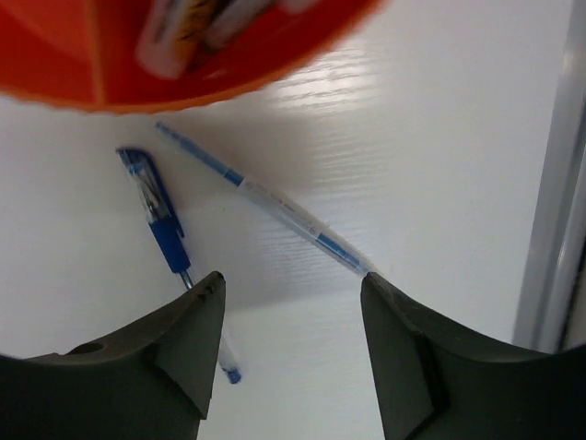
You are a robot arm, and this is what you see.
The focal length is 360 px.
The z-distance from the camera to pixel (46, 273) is 19 centimeters.
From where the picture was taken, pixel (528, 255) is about 22 centimeters away.
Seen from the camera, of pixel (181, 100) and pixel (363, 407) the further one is pixel (363, 407).
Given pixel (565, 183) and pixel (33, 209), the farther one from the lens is pixel (565, 183).
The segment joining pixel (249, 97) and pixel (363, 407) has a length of 22 centimeters.
